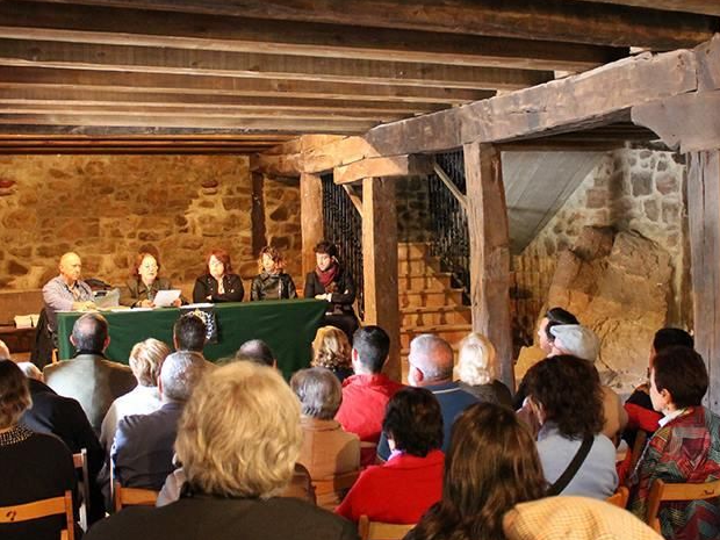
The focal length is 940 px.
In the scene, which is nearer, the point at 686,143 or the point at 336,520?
the point at 336,520

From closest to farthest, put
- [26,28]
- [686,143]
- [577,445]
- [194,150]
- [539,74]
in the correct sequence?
[577,445], [26,28], [686,143], [539,74], [194,150]

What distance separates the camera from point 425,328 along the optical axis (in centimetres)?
1005

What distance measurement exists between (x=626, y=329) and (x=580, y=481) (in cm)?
647

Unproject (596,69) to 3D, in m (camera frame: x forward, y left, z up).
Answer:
(5.12, -1.30, 1.11)

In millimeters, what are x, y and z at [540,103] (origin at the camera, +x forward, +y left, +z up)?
(5626, -1089, 1001)

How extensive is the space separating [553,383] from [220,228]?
8547 millimetres

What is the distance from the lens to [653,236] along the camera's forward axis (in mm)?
9139

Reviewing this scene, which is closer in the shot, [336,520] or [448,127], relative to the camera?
[336,520]

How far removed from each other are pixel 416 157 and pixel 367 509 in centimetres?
495

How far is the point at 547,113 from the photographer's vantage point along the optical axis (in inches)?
219

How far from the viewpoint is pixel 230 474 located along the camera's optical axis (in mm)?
1710

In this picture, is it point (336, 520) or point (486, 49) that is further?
point (486, 49)

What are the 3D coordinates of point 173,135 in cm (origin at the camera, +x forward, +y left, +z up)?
(820, 161, 117)

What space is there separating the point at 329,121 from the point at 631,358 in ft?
12.8

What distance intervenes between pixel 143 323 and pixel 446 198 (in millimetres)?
4658

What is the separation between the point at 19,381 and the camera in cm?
308

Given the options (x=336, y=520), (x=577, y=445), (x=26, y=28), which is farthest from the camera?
(x=26, y=28)

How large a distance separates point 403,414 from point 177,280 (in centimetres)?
861

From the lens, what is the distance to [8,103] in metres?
5.95

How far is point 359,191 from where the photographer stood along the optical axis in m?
9.21

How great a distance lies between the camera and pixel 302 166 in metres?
9.25

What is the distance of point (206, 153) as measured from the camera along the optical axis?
10769 millimetres
